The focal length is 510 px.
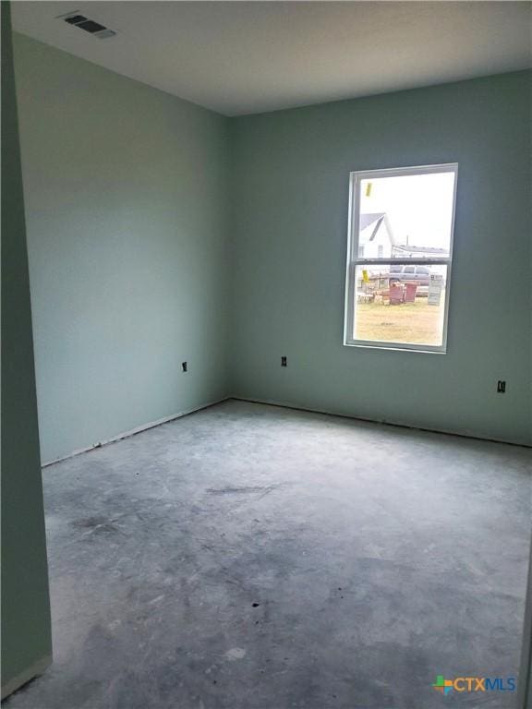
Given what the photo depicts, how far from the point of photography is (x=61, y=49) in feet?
11.1

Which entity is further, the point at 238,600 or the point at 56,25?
the point at 56,25

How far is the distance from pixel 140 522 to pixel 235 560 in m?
0.64

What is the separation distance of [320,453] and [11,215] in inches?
114

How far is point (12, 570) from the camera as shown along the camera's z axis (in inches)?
63.7

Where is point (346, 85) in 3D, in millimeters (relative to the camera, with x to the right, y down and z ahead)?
(643, -2141, 4066)

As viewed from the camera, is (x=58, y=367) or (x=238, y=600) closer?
(x=238, y=600)

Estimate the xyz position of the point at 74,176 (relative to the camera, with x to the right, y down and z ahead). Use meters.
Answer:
(-1.35, -1.25, 3.60)

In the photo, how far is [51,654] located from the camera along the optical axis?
1.78m

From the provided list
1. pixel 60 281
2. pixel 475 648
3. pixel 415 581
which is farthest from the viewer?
pixel 60 281

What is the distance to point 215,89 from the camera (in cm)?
418

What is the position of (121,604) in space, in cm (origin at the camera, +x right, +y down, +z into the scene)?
(-60, 103, 211)

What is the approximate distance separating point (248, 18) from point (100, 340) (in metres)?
2.38

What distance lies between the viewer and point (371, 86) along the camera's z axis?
409 centimetres

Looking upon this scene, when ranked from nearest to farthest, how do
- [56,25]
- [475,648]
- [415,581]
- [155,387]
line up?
[475,648] < [415,581] < [56,25] < [155,387]

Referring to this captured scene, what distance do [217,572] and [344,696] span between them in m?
0.84

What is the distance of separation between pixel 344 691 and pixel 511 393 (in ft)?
10.1

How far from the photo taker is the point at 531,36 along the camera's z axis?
314 centimetres

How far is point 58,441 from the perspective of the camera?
3.67m

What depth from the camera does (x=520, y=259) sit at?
3961mm

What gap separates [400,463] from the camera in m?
3.70

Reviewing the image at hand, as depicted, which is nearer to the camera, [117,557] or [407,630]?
[407,630]

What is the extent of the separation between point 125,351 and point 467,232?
116 inches
